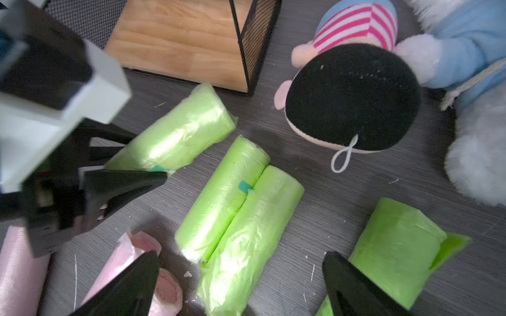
> If each object's y is its pixel distance from the top edge of the image, which is farther from zero, the pink roll near (136, 244) or the lime green roll near (199, 123)?
the pink roll
> Which way should the gripper move sideways to back away from the pink roll near (136, 244), right or left, from the camera's view?
right
> Swinging the camera left or right would put the pink roll near (136, 244) farther from the centre of view. Which is it?
right
> Would telling the robot to swing its gripper rightward in the camera frame send it away from it or toward it, with respect to the lime green roll near (199, 123)?
away from it
